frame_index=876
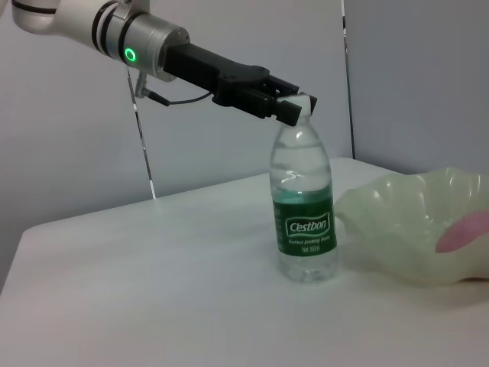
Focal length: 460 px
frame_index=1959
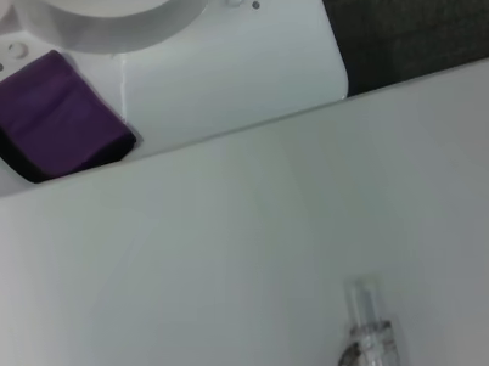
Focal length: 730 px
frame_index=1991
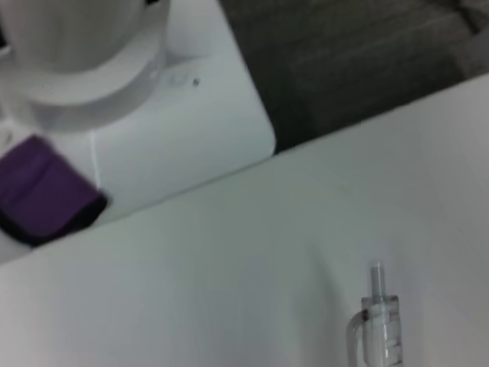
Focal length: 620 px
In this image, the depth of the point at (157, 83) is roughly 78.9 centimeters.
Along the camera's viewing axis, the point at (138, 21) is 62.8 centimeters out.
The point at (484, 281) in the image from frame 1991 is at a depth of 24.2 centimeters.
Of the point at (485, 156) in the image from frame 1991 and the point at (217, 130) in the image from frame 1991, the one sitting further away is the point at (217, 130) in the image from frame 1991.
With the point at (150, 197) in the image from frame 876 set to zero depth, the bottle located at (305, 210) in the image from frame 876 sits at -42.0 centimeters.
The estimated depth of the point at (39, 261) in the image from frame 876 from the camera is 61.2 centimeters.
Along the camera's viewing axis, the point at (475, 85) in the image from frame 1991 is 26.2 centimeters out.
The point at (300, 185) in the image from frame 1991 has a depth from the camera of 23.9 centimeters.
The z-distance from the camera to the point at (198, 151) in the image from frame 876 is 85.3 centimeters.
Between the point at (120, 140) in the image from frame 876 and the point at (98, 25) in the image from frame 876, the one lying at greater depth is the point at (120, 140) in the image from frame 876.
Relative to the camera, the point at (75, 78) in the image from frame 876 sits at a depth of 76.2 centimeters.
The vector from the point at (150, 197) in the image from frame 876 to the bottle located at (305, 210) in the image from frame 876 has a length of 48.0 centimeters.
